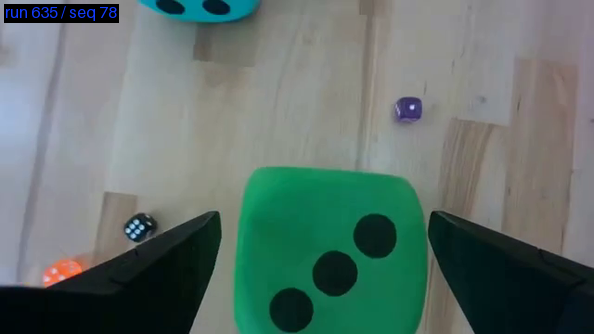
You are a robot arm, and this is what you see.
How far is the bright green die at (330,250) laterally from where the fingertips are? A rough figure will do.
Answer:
2 mm right.
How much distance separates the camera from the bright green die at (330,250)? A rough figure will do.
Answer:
114 mm.
